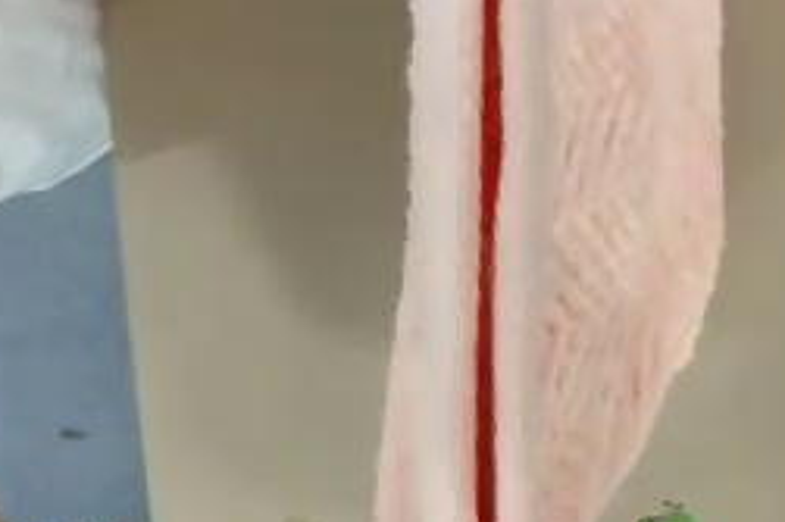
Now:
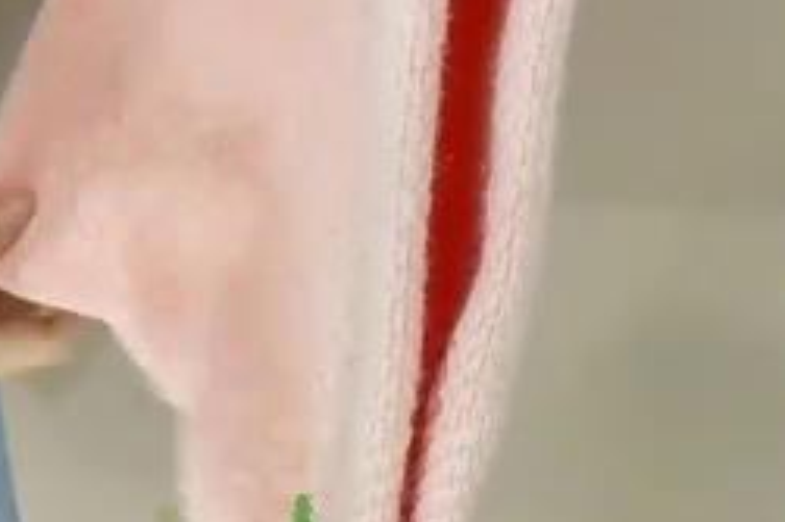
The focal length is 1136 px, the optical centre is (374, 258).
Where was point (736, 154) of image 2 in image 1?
out of view
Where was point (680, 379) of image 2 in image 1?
out of view
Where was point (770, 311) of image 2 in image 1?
out of view
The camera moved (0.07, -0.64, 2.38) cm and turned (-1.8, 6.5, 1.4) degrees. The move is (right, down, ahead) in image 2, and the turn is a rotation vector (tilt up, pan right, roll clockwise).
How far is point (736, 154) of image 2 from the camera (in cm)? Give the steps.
Match in image 1: out of view, so can't triangulate
Depth by eye ≈ 51.4 cm
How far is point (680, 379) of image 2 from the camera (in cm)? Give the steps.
Match in image 1: out of view, so can't triangulate
Depth by eye ≈ 54.9 cm
